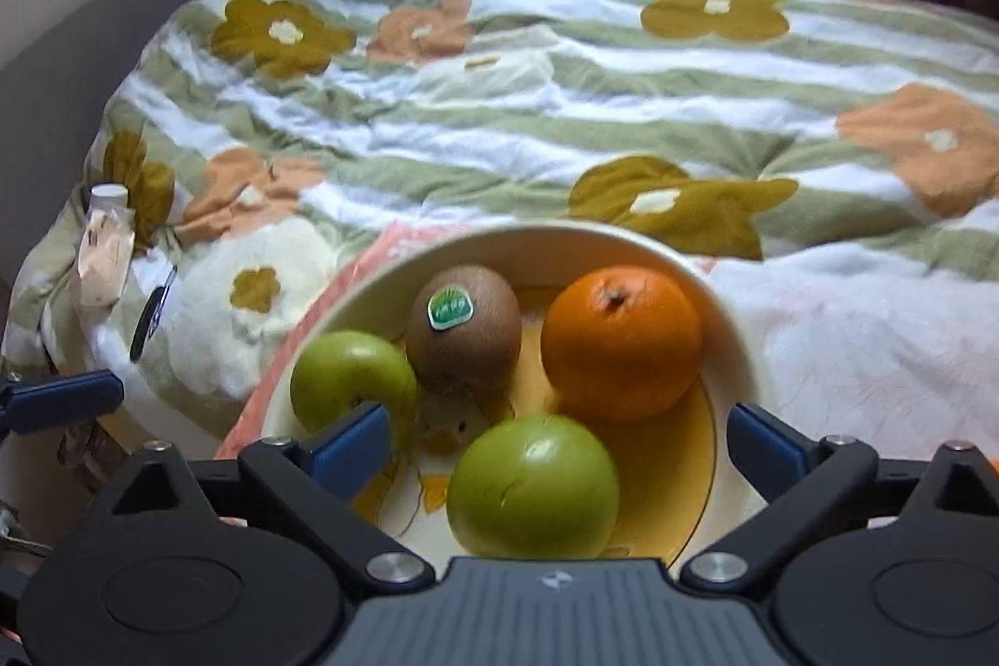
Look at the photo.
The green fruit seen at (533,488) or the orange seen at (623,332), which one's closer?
The green fruit.
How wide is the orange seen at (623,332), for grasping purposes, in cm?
5.9 centimetres.
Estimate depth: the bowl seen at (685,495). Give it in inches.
7.2 inches.
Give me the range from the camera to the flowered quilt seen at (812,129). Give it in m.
0.636 metres.
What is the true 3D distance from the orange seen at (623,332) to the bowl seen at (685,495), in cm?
6.5 centimetres.
